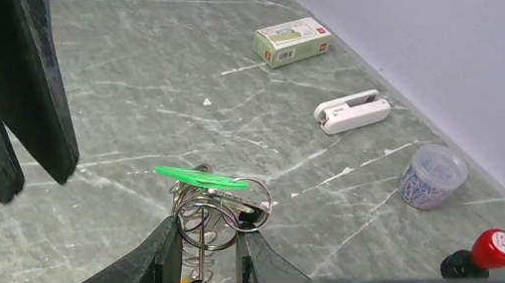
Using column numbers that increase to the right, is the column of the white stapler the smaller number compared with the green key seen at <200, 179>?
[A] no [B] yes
[A]
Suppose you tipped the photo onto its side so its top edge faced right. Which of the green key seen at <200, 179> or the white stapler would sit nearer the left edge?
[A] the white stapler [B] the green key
[B]
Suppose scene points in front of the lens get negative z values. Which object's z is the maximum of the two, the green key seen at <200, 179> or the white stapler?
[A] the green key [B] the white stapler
[A]
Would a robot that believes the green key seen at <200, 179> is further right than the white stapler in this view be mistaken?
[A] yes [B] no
[A]
